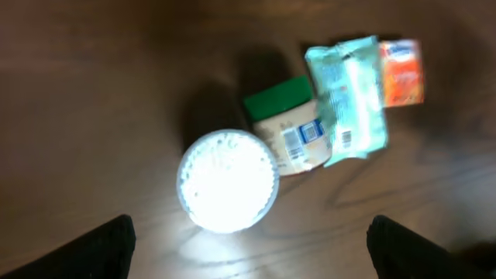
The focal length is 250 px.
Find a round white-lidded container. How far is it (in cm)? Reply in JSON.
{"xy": [229, 180], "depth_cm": 18.8}
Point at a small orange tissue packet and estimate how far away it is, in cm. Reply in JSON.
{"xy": [401, 73], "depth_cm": 27.6}
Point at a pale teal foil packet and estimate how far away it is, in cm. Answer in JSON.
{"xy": [346, 98], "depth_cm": 27.0}
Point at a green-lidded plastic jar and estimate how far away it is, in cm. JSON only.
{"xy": [291, 127], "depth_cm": 21.9}
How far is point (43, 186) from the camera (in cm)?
23.9
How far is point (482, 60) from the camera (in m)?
0.342
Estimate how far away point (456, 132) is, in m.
0.341
